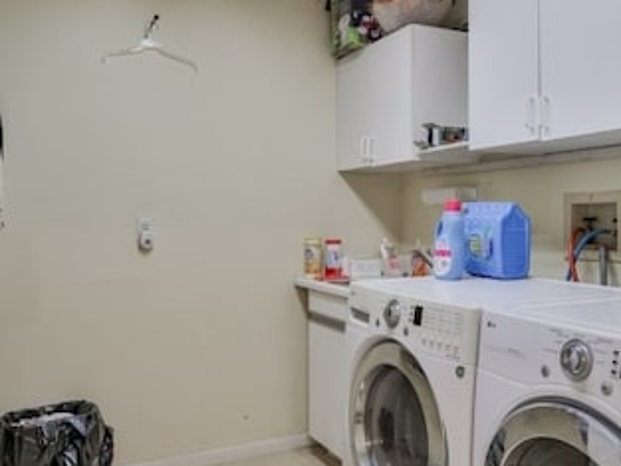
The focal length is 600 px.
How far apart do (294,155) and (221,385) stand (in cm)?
119

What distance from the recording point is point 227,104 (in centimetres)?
295

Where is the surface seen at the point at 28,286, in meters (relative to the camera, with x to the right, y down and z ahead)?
(-1.16, 0.22, 2.68)

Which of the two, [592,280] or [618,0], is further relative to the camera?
[592,280]

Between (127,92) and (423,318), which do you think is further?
(127,92)

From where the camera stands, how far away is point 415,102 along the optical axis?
255 centimetres

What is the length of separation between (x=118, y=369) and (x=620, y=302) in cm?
215

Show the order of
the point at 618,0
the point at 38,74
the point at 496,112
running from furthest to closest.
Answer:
1. the point at 38,74
2. the point at 496,112
3. the point at 618,0

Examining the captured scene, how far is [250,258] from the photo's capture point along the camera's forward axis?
9.89 ft

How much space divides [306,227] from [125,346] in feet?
3.32

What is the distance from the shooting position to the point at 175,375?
114 inches

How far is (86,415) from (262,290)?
0.94 metres

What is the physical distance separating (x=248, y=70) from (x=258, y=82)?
0.07 metres

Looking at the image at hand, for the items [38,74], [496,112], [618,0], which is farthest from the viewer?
[38,74]

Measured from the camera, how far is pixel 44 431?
244cm

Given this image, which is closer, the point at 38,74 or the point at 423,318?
the point at 423,318

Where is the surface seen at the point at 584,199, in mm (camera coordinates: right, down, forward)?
(1016, -125, 2108)

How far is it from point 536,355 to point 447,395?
1.04ft

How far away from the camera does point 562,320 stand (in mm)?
1251

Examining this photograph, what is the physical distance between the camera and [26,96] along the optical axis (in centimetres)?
265

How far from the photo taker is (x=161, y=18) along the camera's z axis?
2.83m

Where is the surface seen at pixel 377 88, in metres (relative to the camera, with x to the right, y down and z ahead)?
(0.32, -0.67, 2.76)

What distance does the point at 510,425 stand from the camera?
128 centimetres
